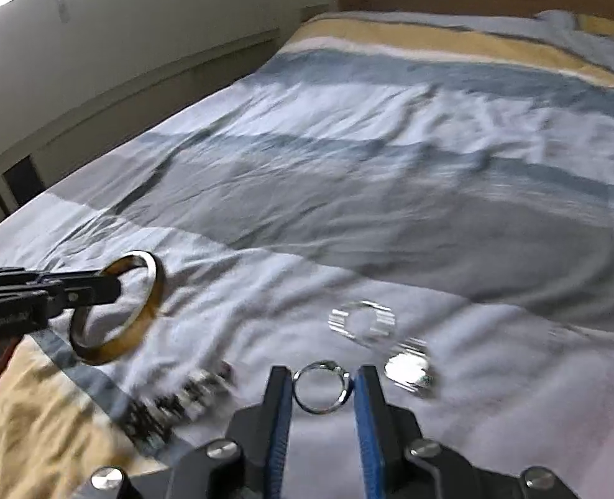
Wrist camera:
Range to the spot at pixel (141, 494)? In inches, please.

About 2.5 in.

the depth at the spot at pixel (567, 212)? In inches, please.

About 12.9 in.

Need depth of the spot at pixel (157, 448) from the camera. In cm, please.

About 21.6 cm.

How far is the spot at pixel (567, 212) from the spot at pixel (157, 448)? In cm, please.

About 42.5 cm.

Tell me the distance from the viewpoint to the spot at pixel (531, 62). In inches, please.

About 34.6 in.

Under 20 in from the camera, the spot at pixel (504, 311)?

Yes.

